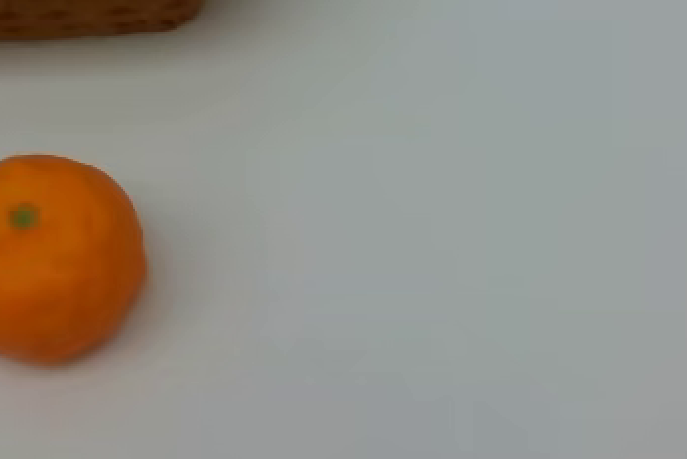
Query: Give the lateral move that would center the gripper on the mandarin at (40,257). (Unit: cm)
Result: Left by 9.3 cm
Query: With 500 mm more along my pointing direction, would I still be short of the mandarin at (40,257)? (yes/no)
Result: No
